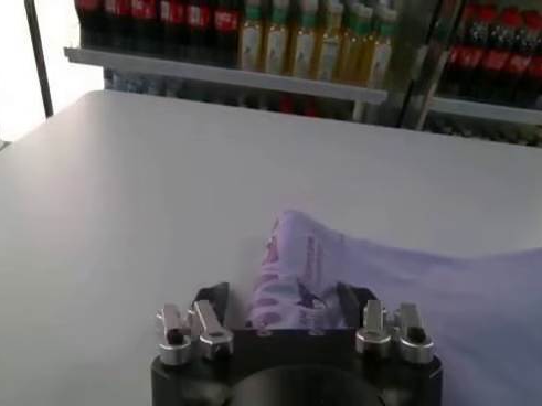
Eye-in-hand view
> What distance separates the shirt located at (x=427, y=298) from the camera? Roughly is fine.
Estimated at 26 cm.
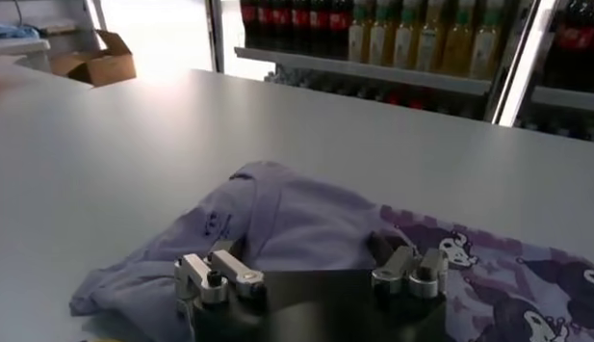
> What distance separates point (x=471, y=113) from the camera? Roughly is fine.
Estimated at 107 cm.
